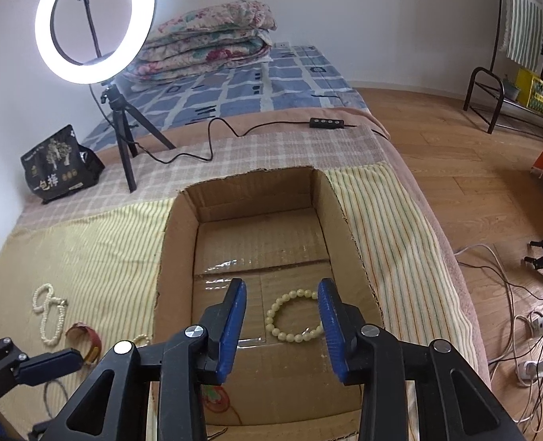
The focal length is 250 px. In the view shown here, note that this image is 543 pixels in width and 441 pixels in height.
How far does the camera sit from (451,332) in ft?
0.591

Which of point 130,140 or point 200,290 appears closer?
point 200,290

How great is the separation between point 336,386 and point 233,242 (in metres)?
0.191

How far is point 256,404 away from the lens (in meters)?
0.168

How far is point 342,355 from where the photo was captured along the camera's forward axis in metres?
0.070

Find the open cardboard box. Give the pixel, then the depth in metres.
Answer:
(168, 244), 0.227 metres

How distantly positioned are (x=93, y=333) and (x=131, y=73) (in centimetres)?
111.9

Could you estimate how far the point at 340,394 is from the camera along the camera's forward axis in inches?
6.47

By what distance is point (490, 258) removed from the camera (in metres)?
0.533

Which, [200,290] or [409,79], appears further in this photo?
[409,79]

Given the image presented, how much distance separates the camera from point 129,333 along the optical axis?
0.735 feet

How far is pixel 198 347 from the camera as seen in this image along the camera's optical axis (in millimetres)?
70

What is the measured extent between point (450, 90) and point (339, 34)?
38.13 inches

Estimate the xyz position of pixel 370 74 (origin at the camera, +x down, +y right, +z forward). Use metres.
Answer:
(-0.986, 0.650, 1.330)

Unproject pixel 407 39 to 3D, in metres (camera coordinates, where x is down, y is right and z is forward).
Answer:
(-1.192, 0.869, 1.085)

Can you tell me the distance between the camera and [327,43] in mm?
1202

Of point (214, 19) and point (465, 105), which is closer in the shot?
point (214, 19)

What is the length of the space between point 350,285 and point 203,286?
152mm
